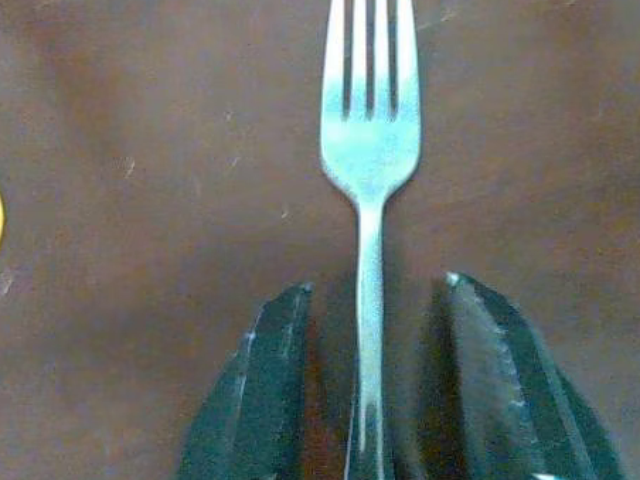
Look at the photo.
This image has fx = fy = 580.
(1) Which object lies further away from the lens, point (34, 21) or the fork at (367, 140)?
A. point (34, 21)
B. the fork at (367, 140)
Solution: A.
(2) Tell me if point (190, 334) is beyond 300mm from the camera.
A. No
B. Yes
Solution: A.
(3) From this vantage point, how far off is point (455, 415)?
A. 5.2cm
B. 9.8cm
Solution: B.
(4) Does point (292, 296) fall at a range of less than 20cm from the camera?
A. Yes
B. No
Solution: A.
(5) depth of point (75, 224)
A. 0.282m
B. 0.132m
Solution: B.
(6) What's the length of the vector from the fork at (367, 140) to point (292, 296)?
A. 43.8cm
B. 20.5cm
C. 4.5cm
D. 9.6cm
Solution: C.
